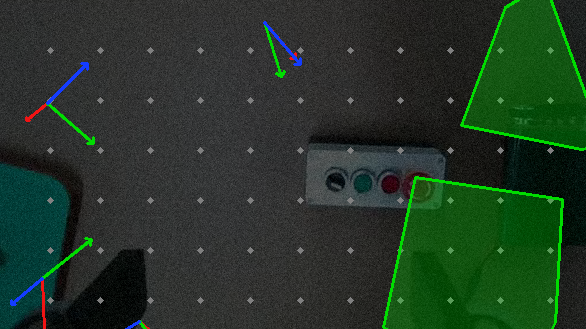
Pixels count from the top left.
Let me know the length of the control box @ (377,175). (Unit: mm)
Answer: 170
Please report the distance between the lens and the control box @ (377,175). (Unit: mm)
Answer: 554
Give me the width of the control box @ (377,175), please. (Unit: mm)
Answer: 78
